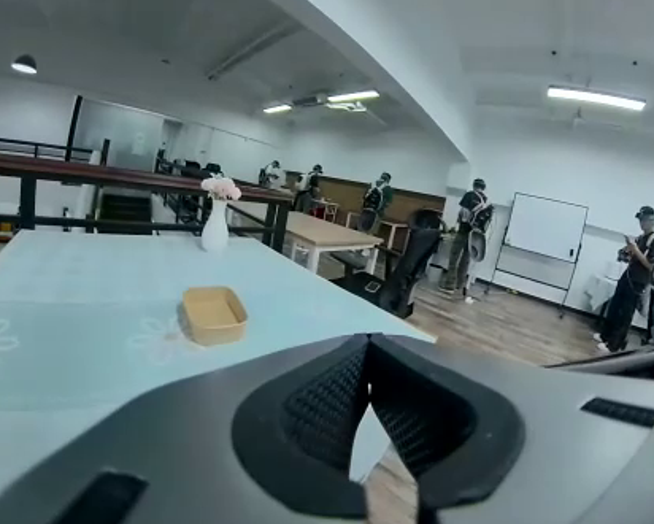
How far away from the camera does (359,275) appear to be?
192.0 cm

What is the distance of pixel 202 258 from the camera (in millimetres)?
840

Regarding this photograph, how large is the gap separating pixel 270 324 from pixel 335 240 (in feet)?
3.837

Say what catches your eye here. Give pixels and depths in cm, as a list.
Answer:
- container (211, 313): 53.9 cm
- whiteboard (545, 229): 298.5 cm

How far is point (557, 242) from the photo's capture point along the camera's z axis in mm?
2874

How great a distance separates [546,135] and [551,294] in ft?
9.094

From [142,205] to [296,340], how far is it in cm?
622.7

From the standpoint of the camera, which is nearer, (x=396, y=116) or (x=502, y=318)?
(x=502, y=318)

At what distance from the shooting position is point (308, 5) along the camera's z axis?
922 millimetres

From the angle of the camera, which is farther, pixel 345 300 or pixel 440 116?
pixel 440 116

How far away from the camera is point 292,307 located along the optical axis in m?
0.663

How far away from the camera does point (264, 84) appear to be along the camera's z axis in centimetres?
482.0

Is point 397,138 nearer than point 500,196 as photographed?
No

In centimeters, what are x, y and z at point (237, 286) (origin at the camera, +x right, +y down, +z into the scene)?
(-26.1, 7.5, 70.6)

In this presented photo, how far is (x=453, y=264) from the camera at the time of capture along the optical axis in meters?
3.306

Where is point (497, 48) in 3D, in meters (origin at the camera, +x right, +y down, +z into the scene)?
(2.103, -2.656, 1.821)

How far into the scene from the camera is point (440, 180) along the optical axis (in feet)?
13.307

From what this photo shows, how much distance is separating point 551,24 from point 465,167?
101.90 inches
